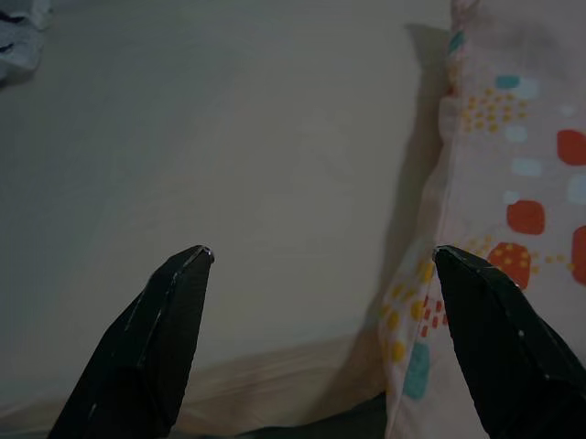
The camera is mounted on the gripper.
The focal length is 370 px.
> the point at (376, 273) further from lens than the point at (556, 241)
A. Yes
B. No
A.
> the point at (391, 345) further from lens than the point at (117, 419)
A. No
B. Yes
B.
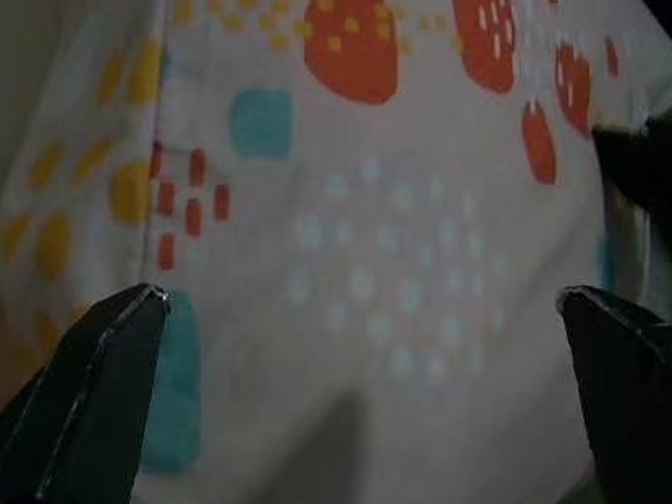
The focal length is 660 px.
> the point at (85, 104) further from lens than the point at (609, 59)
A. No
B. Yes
A.
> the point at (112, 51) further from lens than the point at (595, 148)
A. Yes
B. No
B.
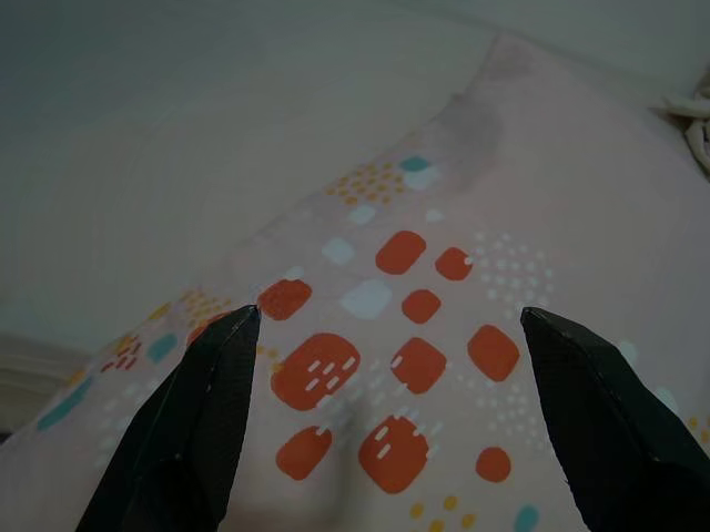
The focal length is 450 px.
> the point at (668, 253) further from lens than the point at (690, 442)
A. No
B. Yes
B.
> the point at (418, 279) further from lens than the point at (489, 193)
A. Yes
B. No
B.
